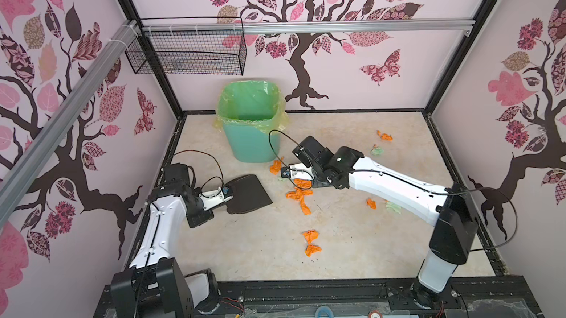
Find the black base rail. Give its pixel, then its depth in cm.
(242, 302), 74.5 cm
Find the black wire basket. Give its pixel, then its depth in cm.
(223, 52), 81.9 cm
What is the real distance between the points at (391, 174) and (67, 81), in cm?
80.1
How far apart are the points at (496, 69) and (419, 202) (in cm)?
66.1
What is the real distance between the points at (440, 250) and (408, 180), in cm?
13.6
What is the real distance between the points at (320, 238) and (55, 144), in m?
0.754
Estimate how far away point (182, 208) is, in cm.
57.6
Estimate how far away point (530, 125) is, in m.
0.751
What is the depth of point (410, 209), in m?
0.506
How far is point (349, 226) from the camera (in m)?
0.900
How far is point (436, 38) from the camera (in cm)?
102.3
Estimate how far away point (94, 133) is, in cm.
75.0
